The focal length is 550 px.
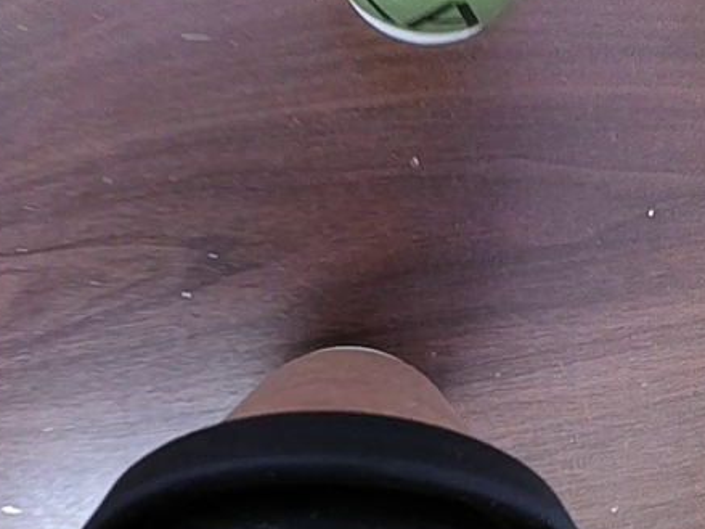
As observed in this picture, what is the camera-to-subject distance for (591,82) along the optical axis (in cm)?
18.0

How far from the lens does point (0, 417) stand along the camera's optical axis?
0.622ft

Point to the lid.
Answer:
[346, 385]

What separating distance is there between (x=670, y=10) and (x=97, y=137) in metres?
0.23

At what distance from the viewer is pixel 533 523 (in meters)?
0.06

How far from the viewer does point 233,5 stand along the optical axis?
182 mm

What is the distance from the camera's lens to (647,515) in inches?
7.22

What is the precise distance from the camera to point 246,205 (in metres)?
0.18

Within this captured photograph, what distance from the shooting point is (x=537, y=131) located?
0.18 m

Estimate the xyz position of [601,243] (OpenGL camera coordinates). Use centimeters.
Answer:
(8.9, 0.8, -18.2)

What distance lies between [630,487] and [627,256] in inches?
3.55

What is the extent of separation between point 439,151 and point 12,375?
187 millimetres

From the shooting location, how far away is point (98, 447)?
18.8 cm

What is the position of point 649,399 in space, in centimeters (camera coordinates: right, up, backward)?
(11.3, -5.0, -18.2)

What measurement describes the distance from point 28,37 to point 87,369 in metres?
0.14
